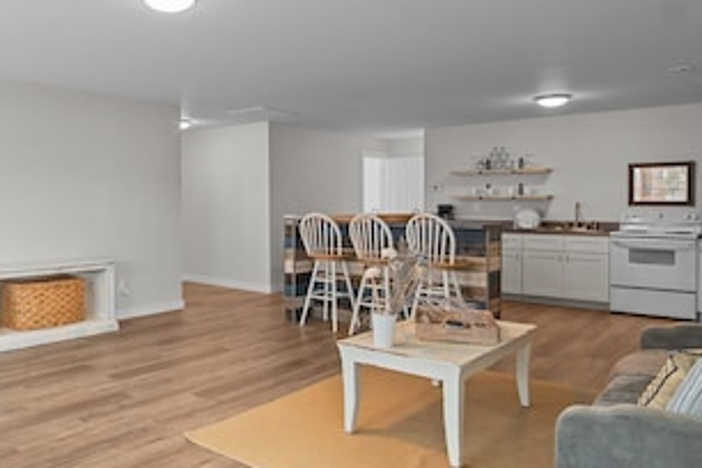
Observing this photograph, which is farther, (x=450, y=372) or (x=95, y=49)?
(x=95, y=49)

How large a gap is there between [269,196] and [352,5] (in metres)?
4.68

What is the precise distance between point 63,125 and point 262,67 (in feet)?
6.94

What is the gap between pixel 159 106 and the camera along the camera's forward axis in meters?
6.40

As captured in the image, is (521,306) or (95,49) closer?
(95,49)

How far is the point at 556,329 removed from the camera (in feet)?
21.4

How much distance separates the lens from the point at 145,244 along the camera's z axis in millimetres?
6337

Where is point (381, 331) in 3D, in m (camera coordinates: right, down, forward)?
(0.12, 0.49, 3.27)

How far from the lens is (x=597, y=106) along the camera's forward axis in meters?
7.69

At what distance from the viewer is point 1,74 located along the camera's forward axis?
464 cm

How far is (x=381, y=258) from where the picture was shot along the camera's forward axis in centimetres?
557

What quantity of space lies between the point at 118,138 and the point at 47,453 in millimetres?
3900

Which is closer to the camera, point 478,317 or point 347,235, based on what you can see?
point 478,317

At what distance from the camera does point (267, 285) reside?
26.4 ft

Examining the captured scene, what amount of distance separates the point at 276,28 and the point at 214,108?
10.4 ft

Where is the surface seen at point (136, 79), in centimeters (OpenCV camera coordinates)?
(-189, -137, 508)

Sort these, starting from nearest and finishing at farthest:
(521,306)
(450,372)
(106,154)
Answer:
(450,372) → (106,154) → (521,306)

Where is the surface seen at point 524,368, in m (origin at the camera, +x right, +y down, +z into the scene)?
(0.95, 0.78, 3.97)

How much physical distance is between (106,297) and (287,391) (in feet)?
8.06

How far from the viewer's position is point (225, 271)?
847cm

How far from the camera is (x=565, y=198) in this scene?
8.51 m

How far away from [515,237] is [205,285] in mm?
4057

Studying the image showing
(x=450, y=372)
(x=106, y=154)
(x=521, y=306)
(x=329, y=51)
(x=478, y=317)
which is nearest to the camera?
(x=450, y=372)
